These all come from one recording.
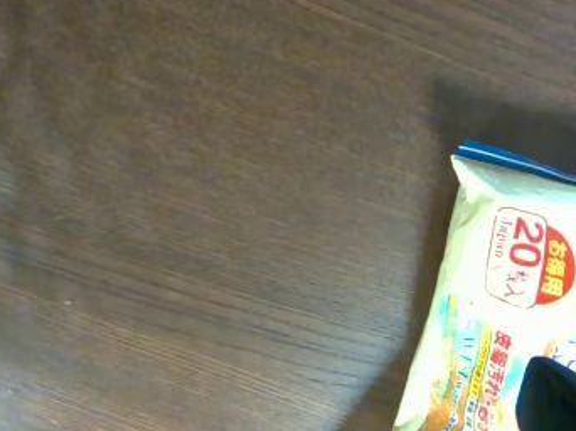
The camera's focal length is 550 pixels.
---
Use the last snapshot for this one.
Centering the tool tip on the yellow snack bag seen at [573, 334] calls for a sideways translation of 13 centimetres right.
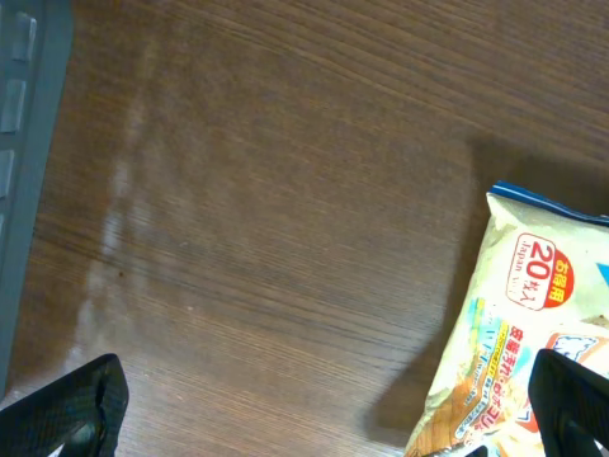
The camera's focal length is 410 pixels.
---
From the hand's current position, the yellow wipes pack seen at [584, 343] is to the right.
